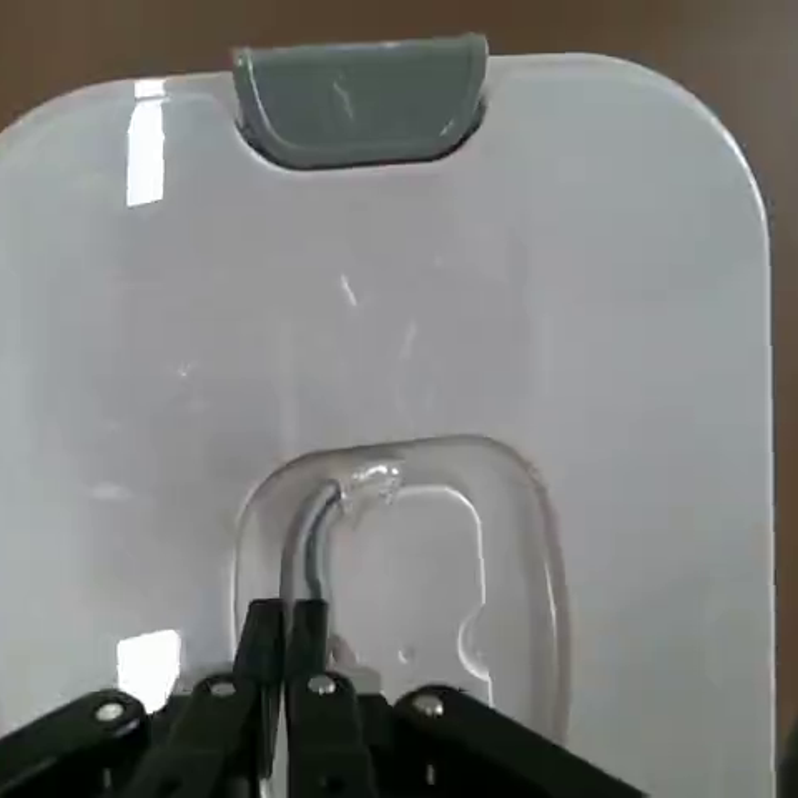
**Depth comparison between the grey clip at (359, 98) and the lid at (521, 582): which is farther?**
the lid

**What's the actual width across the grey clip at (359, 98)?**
0.03 m

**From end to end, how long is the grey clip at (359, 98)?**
0.06 m

